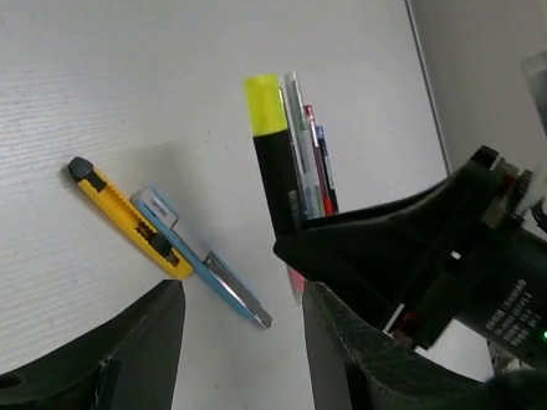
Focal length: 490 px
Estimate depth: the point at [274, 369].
About 36 cm
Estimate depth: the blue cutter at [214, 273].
About 33 cm
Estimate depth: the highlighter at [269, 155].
About 28 cm
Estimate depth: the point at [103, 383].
About 7 cm
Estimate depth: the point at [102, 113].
About 30 cm
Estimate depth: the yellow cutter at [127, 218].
About 29 cm
